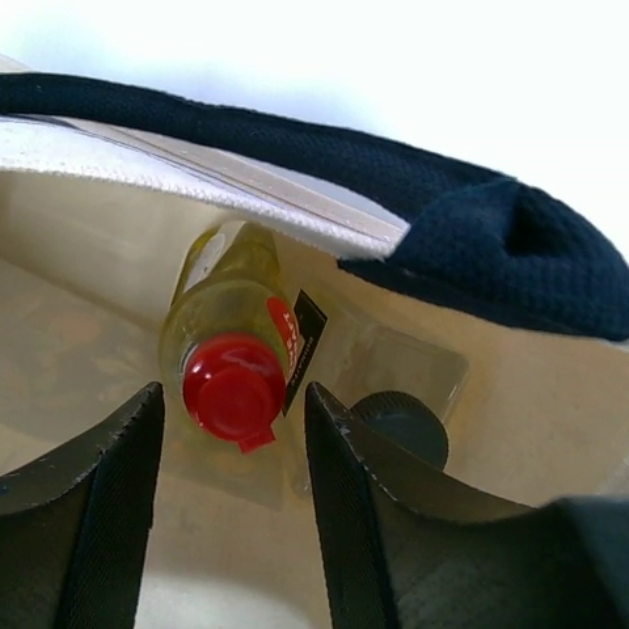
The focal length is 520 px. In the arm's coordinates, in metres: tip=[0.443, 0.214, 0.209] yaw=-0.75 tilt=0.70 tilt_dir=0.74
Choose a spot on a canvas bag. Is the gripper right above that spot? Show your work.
Canvas bag: pixel (578, 426)
Where the gripper would land: (232, 388)
Gap right in the image ≈ 0.092 m
Gap up in the image ≈ -0.006 m
Image right, in the arm's axes = (cos(yaw), sin(yaw)) = (cos(-0.75), sin(-0.75)) = (0.732, -0.682)
Image up, in the arm's axes = (-sin(yaw), cos(yaw)) = (0.682, 0.732)
Move = gap right × image right + gap up × image up = 0.092 × (0.732, -0.682) + (-0.006) × (0.682, 0.732) = (0.063, -0.067) m
Goal = tip + move = (0.443, 0.214) + (0.063, -0.067) = (0.506, 0.147) m
Distance to move = √(0.063² + (-0.067)²) = 0.092 m
Lined up (within 0.02 m)? 0.092 ≥ 0.02, so no
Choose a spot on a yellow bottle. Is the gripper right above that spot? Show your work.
Yellow bottle: pixel (228, 337)
Where the gripper would land: (232, 388)
Gap right in the image ≈ -0.001 m
Gap up in the image ≈ 0.014 m
Image right, in the arm's axes = (cos(yaw), sin(yaw)) = (cos(-0.75), sin(-0.75)) = (0.732, -0.682)
Image up, in the arm's axes = (-sin(yaw), cos(yaw)) = (0.682, 0.732)
Move = gap right × image right + gap up × image up = -0.001 × (0.732, -0.682) + 0.014 × (0.682, 0.732) = (0.009, 0.011) m
Goal = tip + move = (0.443, 0.214) + (0.009, 0.011) = (0.452, 0.225) m
Distance to move = √(0.009² + 0.011²) = 0.014 m
Lined up (within 0.02 m)? 0.014 < 0.02, so yes
